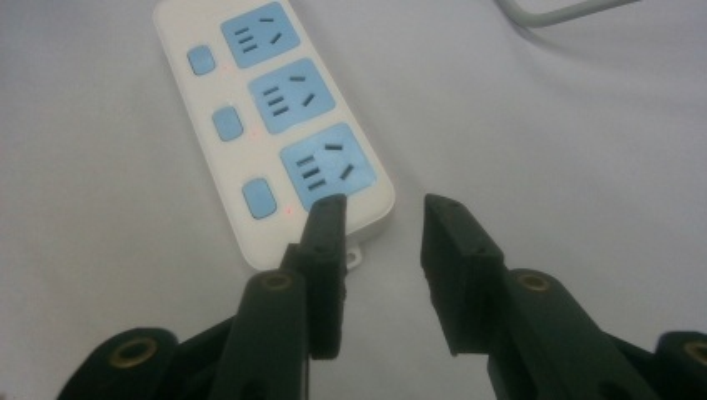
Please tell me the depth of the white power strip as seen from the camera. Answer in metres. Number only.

0.167

